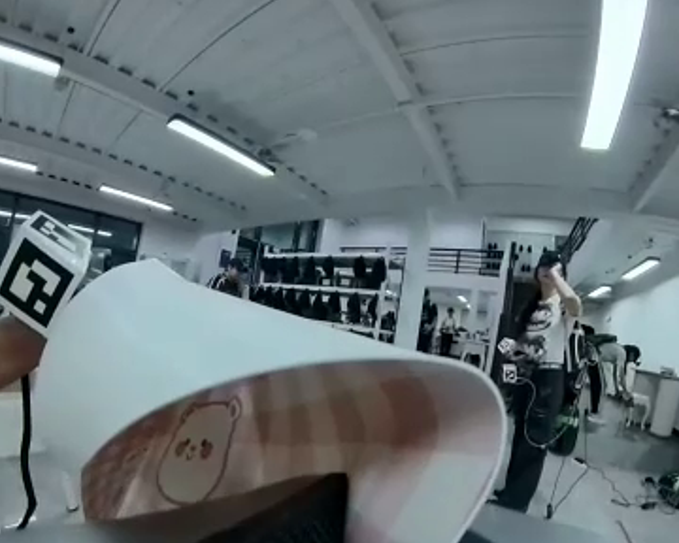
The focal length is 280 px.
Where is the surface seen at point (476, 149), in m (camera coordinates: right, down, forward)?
(1.317, -1.242, 2.644)

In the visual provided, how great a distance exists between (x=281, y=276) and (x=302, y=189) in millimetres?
1242

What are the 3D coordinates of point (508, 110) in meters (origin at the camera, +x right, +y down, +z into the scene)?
(1.309, -1.346, 2.018)

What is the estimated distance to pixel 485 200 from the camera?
318.0cm

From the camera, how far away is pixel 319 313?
3509 mm

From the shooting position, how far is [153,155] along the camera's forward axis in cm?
350.3

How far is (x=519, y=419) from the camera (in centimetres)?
128.1

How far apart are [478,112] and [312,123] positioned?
4.941ft

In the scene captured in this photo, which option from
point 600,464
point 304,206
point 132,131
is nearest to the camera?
point 600,464

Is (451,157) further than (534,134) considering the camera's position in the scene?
Yes

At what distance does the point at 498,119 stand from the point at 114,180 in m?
5.065

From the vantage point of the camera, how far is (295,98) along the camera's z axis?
7.922 feet

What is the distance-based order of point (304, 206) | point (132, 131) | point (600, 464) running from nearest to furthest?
point (600, 464) < point (132, 131) < point (304, 206)

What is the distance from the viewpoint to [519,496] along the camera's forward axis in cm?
111.9

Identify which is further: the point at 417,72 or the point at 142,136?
the point at 142,136

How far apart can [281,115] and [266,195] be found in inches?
82.10

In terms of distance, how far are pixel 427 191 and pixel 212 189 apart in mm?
3370

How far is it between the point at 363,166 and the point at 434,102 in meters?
1.519

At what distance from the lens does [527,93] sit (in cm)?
175.6

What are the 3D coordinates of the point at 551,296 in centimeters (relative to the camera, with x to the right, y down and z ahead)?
(121.3, 9.8, 140.7)

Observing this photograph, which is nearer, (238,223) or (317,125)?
(317,125)

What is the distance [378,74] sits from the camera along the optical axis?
2.009m

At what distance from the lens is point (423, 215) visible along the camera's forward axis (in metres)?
3.561
